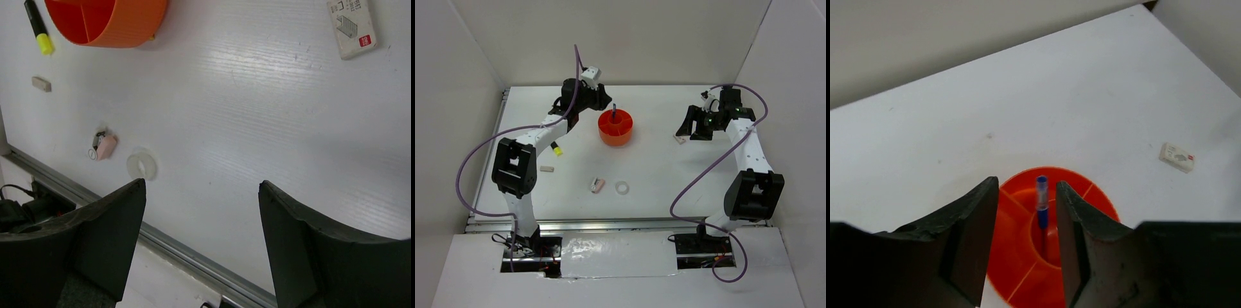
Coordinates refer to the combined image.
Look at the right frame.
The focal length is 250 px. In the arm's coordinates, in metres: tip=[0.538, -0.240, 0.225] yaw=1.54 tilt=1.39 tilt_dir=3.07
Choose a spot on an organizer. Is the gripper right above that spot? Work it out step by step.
Organizer: pixel (1022, 250)
Going straight down, the gripper lands at: (1006, 228)
Error right in the picture ≈ 0.016 m
Error up in the picture ≈ -0.022 m
Picture right, in the arm's axes = (cos(yaw), sin(yaw)) = (cos(1.54), sin(1.54)) = (0.031, 1.000)
Picture up, in the arm's axes = (-sin(yaw), cos(yaw)) = (-1.000, 0.031)
Move = error right · picture right + error up · picture up = 0.016 · (0.031, 1.000) + (-0.022) · (-1.000, 0.031) = (0.022, 0.015) m
Goal = tip + move = (0.538, -0.240) + (0.022, 0.015) = (0.560, -0.225) m
Distance to move = √(0.022² + 0.015²) = 0.027 m
Lined up (within 0.02 m)? 0.027 ≥ 0.02, so no
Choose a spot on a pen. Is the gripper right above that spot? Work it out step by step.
Pen: pixel (1041, 199)
Going straight down, the gripper lands at: (1006, 228)
Error right in the picture ≈ 0.026 m
Error up in the picture ≈ 0.016 m
Picture right, in the arm's axes = (cos(yaw), sin(yaw)) = (cos(1.54), sin(1.54)) = (0.031, 1.000)
Picture up, in the arm's axes = (-sin(yaw), cos(yaw)) = (-1.000, 0.031)
Move = error right · picture right + error up · picture up = 0.026 · (0.031, 1.000) + 0.016 · (-1.000, 0.031) = (-0.015, 0.026) m
Goal = tip + move = (0.538, -0.240) + (-0.015, 0.026) = (0.523, -0.214) m
Distance to move = √((-0.015)² + 0.026²) = 0.030 m
Lined up (within 0.02 m)? 0.030 ≥ 0.02, so no
